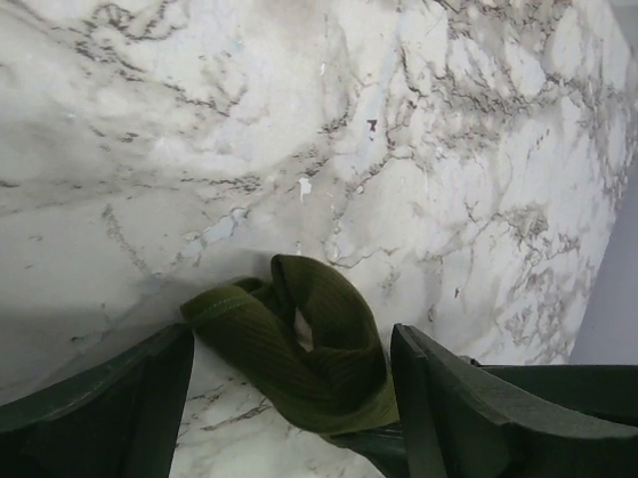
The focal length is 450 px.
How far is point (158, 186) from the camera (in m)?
0.133
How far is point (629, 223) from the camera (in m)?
0.636
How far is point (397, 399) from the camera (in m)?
0.140
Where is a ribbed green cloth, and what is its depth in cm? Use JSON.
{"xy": [332, 388], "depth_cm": 14.7}
